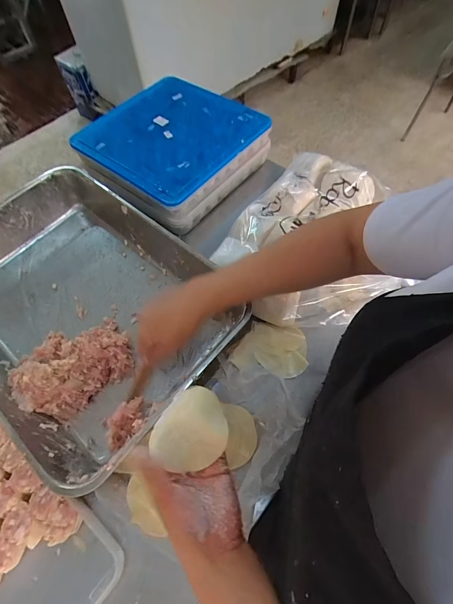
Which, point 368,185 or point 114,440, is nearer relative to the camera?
point 114,440

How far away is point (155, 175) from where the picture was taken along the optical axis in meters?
0.570

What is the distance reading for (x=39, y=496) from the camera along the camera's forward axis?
0.380 meters

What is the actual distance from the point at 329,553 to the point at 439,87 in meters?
2.539

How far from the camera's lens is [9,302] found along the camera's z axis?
55.0cm

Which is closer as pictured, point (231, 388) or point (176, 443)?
point (176, 443)

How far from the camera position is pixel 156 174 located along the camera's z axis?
573 mm

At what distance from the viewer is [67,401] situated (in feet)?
1.458

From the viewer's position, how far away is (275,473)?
38.5 cm

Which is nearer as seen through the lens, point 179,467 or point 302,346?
point 179,467

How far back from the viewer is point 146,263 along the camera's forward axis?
0.567 meters

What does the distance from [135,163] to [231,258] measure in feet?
0.923

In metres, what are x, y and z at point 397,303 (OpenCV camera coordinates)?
(0.133, 0.001, 0.248)

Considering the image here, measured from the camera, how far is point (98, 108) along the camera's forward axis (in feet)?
6.647

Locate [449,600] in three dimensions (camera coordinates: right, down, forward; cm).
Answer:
(9.8, 13.1, 13.9)

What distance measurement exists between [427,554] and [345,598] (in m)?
0.046

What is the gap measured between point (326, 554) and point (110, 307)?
0.455m

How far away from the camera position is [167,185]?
0.552 meters

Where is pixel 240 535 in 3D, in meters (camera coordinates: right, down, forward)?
(0.012, 0.214, 0.291)

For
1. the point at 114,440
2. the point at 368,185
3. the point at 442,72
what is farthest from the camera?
the point at 442,72

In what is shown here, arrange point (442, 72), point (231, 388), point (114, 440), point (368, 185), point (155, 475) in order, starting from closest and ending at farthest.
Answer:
point (155, 475), point (114, 440), point (231, 388), point (368, 185), point (442, 72)

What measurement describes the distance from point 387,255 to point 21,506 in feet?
1.627

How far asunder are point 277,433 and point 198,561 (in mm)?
166
